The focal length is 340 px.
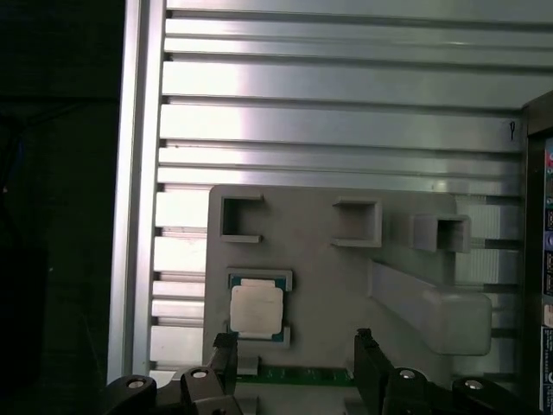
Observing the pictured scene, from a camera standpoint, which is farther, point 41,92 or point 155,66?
point 41,92

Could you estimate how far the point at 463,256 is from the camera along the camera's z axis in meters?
0.306

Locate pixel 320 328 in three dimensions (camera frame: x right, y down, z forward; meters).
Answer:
(0.040, 0.103, 0.298)

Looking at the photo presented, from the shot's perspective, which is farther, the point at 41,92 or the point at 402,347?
the point at 41,92

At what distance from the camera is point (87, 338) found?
113.1cm

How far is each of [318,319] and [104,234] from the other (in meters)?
1.039

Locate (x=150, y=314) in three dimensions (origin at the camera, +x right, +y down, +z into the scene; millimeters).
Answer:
(-112, 93, 308)

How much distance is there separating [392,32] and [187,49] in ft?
0.621

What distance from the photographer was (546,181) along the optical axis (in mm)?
285

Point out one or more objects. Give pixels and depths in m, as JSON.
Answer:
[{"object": "cpu", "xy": [256, 309], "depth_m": 0.284}]

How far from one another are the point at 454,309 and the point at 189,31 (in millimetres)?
307

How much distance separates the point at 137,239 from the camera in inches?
12.12

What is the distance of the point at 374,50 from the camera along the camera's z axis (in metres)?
0.311

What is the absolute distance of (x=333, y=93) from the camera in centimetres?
31.0

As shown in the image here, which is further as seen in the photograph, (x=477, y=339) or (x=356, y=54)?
(x=356, y=54)

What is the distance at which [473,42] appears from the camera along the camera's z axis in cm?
31.1

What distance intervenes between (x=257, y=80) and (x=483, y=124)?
209 millimetres

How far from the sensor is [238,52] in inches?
12.28
